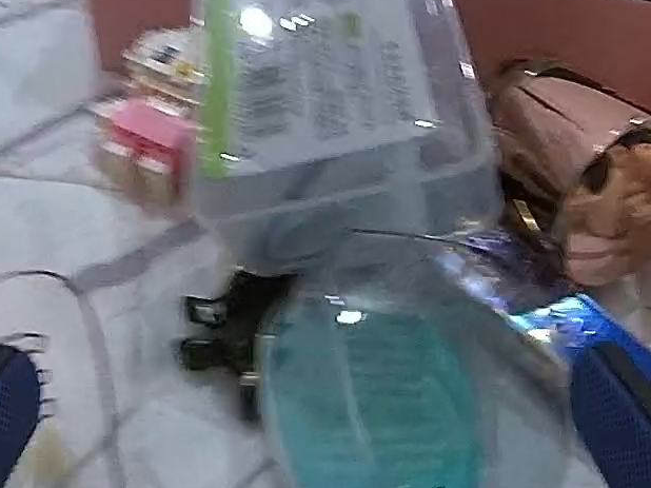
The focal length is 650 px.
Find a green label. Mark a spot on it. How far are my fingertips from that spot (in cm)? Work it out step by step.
Where the fingertips would meet: at (297, 333), depth ≈ 13.1 cm
Green label: at (326, 60), depth ≈ 13.1 cm
Ahead = object depth − fingertip depth = 13.1 − 13.1 = 0.0 cm
Right of the fingertips ≈ 0.6 cm
Down from the fingertips ≈ -5.6 cm
Total distance = √(ahead² + right² + down²) = √(0.0² + 0.6² + (-5.6)²) = 5.6 cm
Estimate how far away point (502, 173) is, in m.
0.161
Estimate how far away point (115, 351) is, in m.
0.139
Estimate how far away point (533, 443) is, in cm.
12.7
